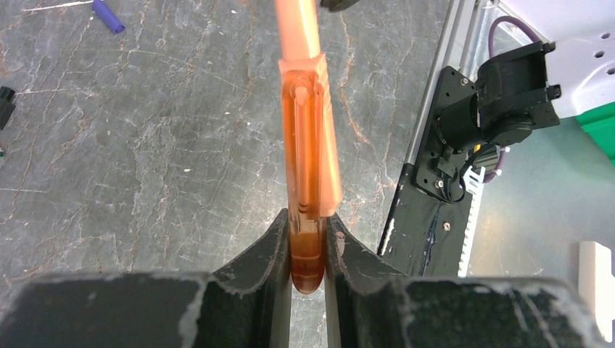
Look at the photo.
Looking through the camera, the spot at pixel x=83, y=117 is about 10.9 inches away.
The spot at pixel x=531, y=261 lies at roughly 17.8 inches from the camera.
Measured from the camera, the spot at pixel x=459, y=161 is 16.9 inches away.
